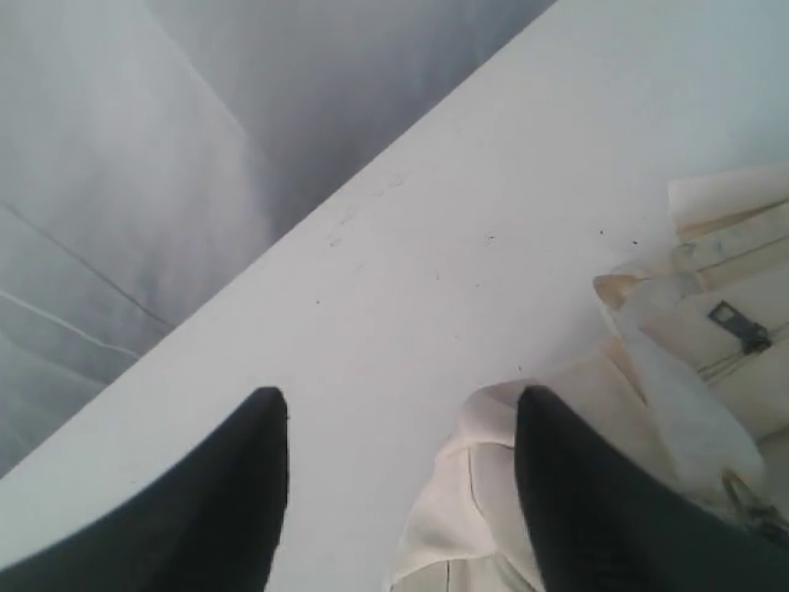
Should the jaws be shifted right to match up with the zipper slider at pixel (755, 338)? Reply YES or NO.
YES.
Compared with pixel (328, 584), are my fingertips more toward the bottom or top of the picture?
Top.
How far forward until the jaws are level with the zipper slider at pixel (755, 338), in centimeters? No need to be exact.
15 cm.
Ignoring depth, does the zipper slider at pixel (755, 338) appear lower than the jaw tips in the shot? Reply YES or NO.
NO.
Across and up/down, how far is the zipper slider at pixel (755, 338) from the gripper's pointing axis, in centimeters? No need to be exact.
Right by 16 cm, down by 6 cm.
